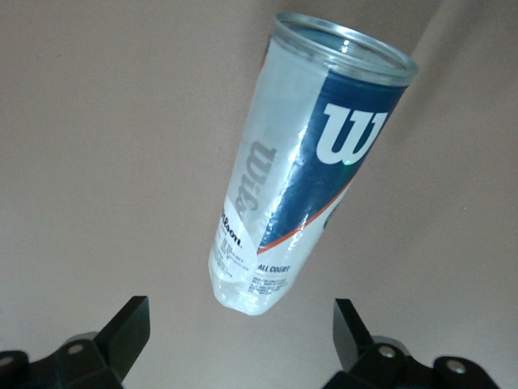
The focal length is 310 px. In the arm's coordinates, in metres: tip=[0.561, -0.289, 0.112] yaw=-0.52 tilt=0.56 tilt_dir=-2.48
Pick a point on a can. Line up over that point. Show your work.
Can: at (332, 83)
Going straight down, the gripper lands at: (263, 250)
Error right in the image ≈ 0.032 m
Error up in the image ≈ 0.108 m
Image right, in the arm's axes = (cos(yaw), sin(yaw)) = (cos(-0.52), sin(-0.52)) = (0.868, -0.497)
Image up, in the arm's axes = (-sin(yaw), cos(yaw)) = (0.497, 0.868)
Move = error right · image right + error up · image up = 0.032 · (0.868, -0.497) + 0.108 · (0.497, 0.868) = (0.081, 0.078) m
New position = tip + move = (0.561, -0.289) + (0.081, 0.078) = (0.642, -0.211) m
Distance to move = √(0.081² + 0.078²) = 0.112 m
Lined up before the move (within 0.02 m)? 0.112 ≥ 0.02, so no
